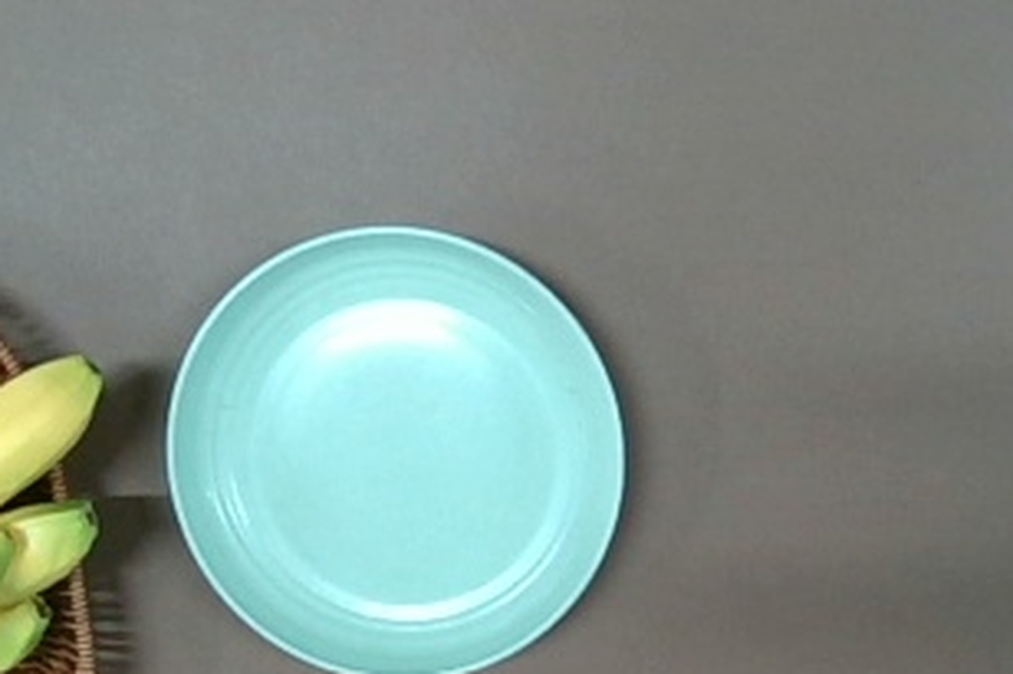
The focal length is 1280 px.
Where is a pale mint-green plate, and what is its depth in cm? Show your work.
Location: (396, 448)
Edge pixels: (169, 453), (623, 453)
Apparent size = 623 − 169 = 454 px
Physical size ≈ 19.7 cm
Depth = focal length × physical size ÷ apparent size = 1280 × 19.7 ÷ 454 = 55.5 cm
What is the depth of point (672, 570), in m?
0.577
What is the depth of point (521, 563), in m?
0.571
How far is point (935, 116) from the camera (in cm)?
53.3
